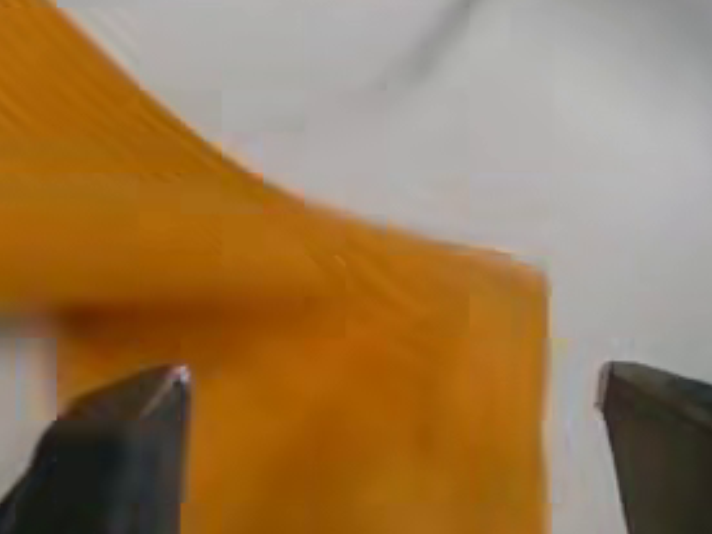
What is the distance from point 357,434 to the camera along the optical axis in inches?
5.64

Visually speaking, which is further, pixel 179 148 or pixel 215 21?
pixel 215 21

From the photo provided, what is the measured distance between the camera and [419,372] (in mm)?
153

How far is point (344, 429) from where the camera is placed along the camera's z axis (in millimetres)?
143

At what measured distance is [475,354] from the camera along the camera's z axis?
6.33 inches

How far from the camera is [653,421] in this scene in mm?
90

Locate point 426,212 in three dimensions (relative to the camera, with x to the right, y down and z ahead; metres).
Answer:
(0.014, -0.011, 0.207)

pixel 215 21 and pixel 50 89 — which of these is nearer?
pixel 50 89

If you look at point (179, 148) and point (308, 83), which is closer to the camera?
point (179, 148)

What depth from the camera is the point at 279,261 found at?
145 millimetres

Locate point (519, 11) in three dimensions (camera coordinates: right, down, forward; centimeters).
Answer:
(4.2, -6.6, 26.9)

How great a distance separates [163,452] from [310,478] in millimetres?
57

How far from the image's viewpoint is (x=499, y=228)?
0.216m

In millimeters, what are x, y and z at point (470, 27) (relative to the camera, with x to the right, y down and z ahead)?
(28, -59, 253)

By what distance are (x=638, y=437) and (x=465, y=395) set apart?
6.3 centimetres

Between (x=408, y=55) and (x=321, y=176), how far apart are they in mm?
51

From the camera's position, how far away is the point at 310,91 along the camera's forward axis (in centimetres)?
20.9

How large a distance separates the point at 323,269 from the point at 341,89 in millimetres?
74

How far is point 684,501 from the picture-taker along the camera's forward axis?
0.082m

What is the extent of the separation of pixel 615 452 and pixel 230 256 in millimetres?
61

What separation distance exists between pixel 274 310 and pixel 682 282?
0.129 m
